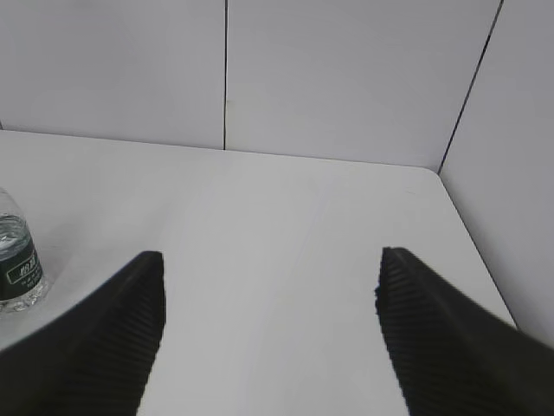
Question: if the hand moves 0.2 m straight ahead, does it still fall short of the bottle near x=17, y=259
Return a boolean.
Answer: true

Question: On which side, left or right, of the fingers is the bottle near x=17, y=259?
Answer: left

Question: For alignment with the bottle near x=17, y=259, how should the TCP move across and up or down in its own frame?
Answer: 0.246 m to the left, 0.159 m down

